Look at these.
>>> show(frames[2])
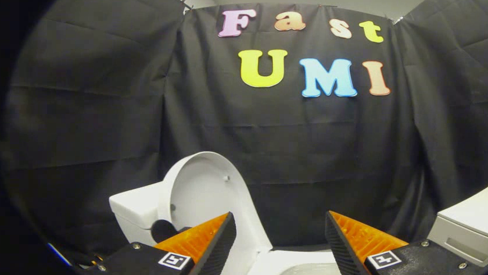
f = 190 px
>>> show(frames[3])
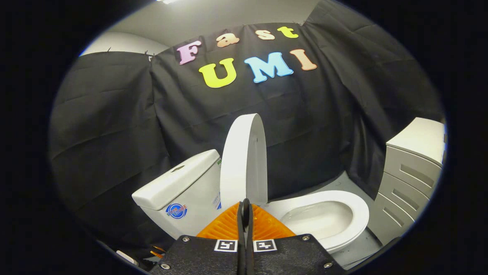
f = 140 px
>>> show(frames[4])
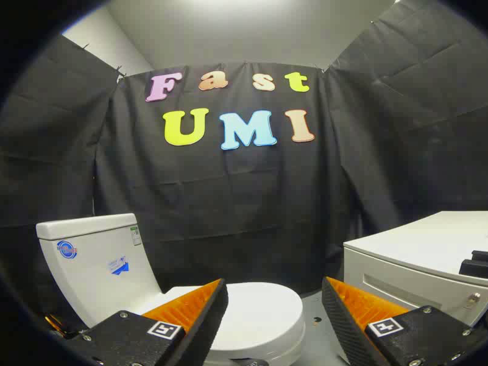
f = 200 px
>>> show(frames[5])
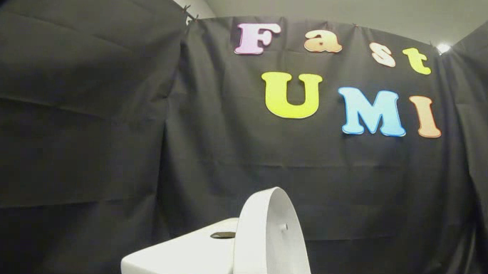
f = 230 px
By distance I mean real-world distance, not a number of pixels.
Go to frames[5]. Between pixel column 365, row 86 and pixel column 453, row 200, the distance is 0.943 m.
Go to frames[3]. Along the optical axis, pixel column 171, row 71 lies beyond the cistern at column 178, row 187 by 0.795 m.
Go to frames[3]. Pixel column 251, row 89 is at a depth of 1.085 m.
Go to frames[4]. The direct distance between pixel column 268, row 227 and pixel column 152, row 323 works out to 1.155 m.
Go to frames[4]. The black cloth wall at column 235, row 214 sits 1.182 m from the camera.
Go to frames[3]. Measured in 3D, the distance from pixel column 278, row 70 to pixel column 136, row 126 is 1.314 m.
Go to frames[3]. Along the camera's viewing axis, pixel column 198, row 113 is 1.083 m out.
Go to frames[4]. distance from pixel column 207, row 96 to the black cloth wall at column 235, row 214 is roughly 1.051 m
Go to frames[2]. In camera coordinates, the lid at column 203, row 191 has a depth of 0.426 m.
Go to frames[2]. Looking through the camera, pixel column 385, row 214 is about 0.989 m away.
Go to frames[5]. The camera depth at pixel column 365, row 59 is 1.323 m.
